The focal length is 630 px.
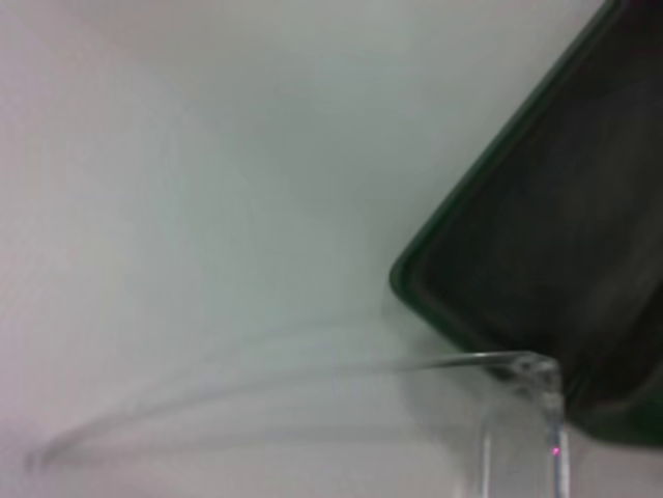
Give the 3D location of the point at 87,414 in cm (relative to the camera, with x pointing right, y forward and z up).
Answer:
(-8.4, 21.2, -5.5)

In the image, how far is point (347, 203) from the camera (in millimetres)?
232

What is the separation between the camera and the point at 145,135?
0.737 feet

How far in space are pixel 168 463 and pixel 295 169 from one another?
0.111 meters

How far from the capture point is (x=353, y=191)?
233 mm

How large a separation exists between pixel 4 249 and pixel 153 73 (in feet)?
0.262

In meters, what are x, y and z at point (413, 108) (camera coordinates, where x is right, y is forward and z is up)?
(0.029, 0.242, 0.055)

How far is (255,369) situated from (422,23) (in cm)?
14.6

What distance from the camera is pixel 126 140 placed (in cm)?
22.3

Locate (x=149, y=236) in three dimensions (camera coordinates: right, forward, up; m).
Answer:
(-0.066, 0.221, 0.005)

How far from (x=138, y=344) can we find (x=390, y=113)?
12.5 centimetres

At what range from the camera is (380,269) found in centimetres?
23.3

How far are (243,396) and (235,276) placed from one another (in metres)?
0.042

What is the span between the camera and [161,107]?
0.226 metres

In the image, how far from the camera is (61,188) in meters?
0.218

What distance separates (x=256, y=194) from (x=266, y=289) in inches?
1.37

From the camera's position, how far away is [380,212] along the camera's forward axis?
0.235 meters

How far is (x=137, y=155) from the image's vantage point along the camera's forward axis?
0.223 m
